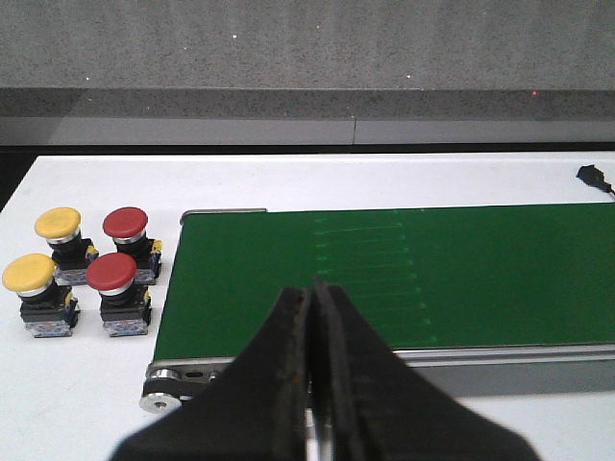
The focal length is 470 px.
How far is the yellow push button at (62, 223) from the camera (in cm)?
39.3
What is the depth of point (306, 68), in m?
0.602
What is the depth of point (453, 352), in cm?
33.9
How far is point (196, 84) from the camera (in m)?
0.567
